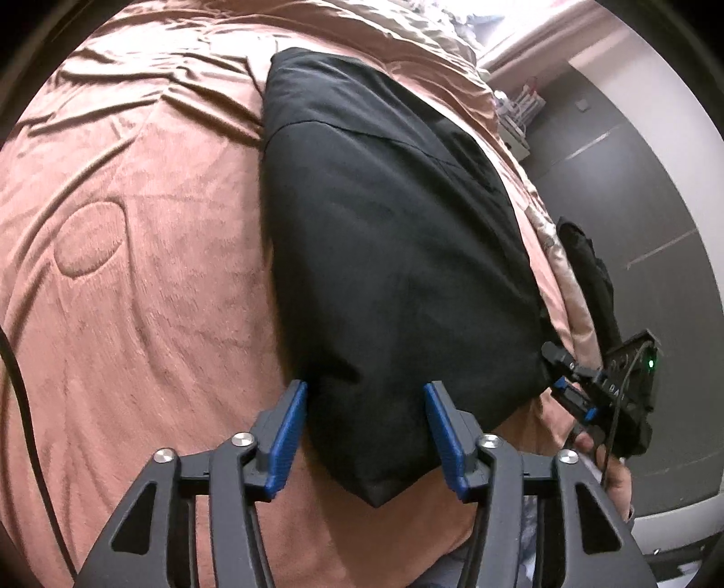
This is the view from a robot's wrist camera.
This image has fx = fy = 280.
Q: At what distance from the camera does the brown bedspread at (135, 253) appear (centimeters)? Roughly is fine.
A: 11 centimeters.
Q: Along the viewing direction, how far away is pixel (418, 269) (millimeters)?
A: 138 millimeters.
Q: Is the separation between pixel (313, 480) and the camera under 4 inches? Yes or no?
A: No.
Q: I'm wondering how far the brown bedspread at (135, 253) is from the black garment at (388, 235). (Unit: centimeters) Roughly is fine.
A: 14 centimeters.
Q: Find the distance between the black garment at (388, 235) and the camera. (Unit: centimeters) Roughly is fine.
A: 14 centimeters.
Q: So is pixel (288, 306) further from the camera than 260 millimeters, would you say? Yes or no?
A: No.
